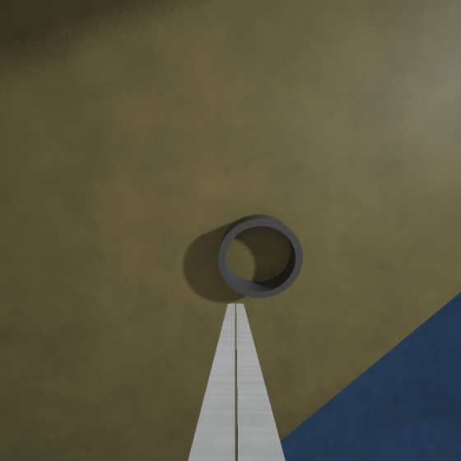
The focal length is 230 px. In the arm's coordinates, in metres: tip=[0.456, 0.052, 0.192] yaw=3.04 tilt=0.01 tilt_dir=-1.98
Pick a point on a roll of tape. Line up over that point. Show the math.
Roll of tape: pixel (273, 282)
Where the gripper would land: (235, 236)
Error right in the picture: about 0.046 m
Error up in the picture: about -0.053 m
Picture right, in the arm's axes = (cos(yaw), sin(yaw)) = (cos(3.04), sin(3.04)) = (-0.995, 0.101)
Picture up, in the arm's axes = (-sin(yaw), cos(yaw)) = (-0.101, -0.995)
Move = error right * picture right + error up * picture up = 0.046 * (-0.995, 0.101) + (-0.053) * (-0.101, -0.995) = (-0.040, 0.057) m
Goal = tip + move = (0.456, 0.052) + (-0.040, 0.057) = (0.416, 0.109) m
Distance to move = sqrt((-0.040)^2 + 0.057^2) = 0.070 m
Lined up before moving (within 0.02 m)? 0.070 >= 0.02, so no
